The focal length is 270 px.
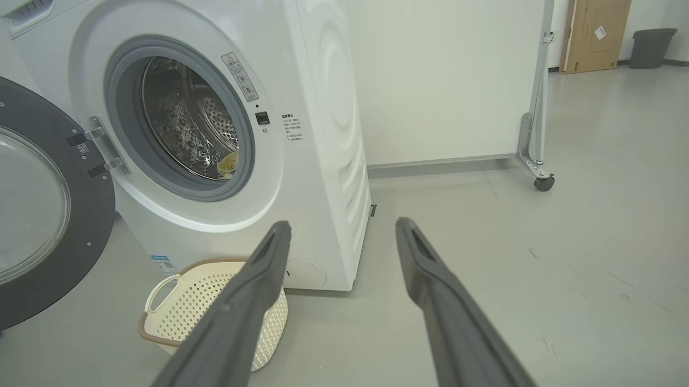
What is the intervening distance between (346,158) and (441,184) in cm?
59.8

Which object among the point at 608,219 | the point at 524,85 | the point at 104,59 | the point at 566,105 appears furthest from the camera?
the point at 566,105

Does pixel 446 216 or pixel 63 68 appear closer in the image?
pixel 63 68

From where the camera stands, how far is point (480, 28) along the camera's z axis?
34.75 inches

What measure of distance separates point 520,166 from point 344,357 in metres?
1.02

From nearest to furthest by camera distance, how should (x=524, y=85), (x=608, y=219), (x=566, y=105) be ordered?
(x=608, y=219) < (x=524, y=85) < (x=566, y=105)

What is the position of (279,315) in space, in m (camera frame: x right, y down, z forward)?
(-0.142, 0.272, 0.570)

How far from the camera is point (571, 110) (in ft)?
5.09

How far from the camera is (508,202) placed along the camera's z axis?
903 millimetres

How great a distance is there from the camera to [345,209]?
2.017 ft

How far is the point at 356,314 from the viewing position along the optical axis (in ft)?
2.04

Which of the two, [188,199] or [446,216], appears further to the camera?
[446,216]

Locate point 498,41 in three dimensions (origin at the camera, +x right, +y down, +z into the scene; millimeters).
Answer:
(523, -509, 894)

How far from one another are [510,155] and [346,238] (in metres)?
0.85

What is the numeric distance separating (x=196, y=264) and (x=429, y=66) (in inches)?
38.59

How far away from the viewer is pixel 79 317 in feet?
2.58

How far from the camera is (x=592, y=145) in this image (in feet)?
3.74

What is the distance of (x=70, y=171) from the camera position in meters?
0.50

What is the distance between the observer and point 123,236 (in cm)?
120.2

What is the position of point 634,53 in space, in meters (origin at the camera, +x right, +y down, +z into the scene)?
(2.858, -1.347, 2.463)

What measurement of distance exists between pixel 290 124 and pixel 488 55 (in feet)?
2.74

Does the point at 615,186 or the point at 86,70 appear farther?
the point at 615,186

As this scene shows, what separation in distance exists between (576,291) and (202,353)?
0.78 metres
